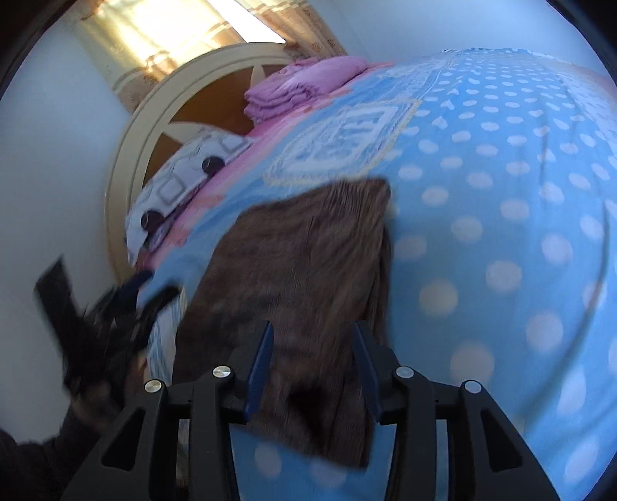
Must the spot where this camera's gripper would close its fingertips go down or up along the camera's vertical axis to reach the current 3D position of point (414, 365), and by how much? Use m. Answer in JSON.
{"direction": "down", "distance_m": 0.021}

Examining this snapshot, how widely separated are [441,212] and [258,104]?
3.592 ft

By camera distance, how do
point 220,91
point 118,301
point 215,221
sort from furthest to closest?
point 220,91 → point 215,221 → point 118,301

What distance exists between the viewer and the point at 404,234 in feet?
0.606

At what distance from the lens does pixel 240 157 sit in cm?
66.1

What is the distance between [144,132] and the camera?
708mm

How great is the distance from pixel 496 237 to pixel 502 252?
0.015 metres

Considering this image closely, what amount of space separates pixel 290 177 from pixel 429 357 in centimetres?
33.5

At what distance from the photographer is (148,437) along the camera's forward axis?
41 mm

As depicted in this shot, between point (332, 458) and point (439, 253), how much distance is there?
0.518ft

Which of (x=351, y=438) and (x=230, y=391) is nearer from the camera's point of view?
(x=230, y=391)

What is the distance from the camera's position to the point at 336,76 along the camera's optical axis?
775mm

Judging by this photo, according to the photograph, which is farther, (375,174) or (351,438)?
(375,174)

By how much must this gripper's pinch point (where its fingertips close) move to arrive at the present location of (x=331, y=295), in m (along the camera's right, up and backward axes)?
(0.013, 0.015, -0.040)

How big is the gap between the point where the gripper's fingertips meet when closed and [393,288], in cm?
6.8

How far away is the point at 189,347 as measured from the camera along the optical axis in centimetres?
19.4

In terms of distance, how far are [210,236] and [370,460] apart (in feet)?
1.264

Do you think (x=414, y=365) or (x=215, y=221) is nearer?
(x=414, y=365)

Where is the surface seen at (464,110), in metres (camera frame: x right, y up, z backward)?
(0.242, 0.246, -0.256)

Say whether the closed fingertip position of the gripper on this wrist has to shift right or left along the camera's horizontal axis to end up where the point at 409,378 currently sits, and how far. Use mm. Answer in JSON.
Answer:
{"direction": "right", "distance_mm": 32}

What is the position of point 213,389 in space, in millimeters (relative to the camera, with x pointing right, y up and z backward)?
(-32, -40, -64)

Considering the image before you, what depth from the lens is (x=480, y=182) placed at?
0.578 ft

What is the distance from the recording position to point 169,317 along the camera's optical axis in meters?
0.298

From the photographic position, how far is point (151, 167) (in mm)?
792

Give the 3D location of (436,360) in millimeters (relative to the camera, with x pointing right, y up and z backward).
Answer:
(72, -54, -115)

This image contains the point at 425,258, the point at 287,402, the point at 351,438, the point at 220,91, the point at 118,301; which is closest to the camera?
the point at 351,438

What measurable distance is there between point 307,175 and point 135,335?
0.305 m
